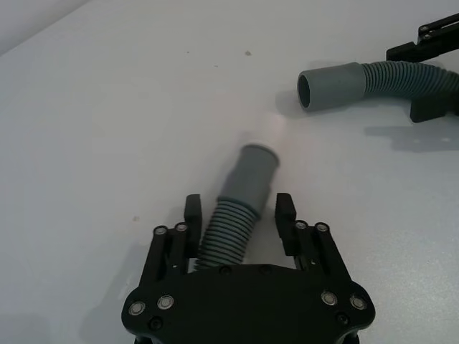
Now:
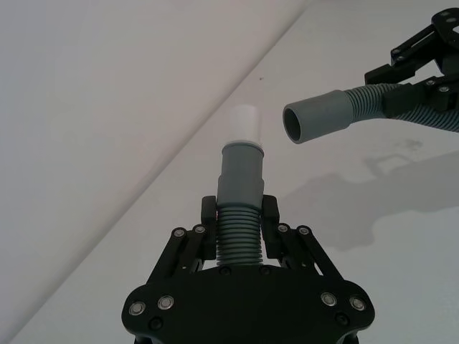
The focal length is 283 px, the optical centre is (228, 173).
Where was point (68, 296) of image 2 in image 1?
out of view
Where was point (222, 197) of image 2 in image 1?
moved
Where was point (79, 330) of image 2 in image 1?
out of view
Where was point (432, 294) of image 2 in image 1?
[441, 188]
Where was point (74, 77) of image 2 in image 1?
out of view
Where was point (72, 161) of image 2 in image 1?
out of view
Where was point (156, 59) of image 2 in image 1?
out of view
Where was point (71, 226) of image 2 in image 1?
out of view
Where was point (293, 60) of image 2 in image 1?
out of view
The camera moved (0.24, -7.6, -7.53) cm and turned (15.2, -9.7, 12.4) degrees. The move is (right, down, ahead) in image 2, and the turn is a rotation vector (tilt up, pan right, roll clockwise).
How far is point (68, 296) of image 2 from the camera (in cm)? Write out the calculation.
Same point in image 1: out of view, so can't triangulate
Estimated depth ≈ 27.3 cm
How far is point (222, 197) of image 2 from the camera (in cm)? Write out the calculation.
Same point in image 1: it moved, so can't triangulate
Estimated depth ≈ 15.3 cm
